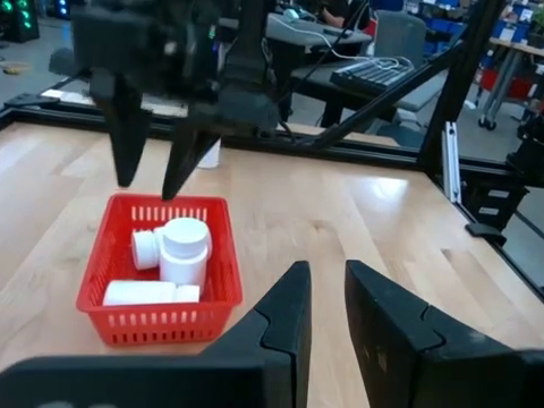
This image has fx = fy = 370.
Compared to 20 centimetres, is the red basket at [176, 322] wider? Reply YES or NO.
NO
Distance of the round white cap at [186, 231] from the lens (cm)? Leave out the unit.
31
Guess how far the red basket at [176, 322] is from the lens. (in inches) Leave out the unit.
11
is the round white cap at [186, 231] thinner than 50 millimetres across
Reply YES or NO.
YES
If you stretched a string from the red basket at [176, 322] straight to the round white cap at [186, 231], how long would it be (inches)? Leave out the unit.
3
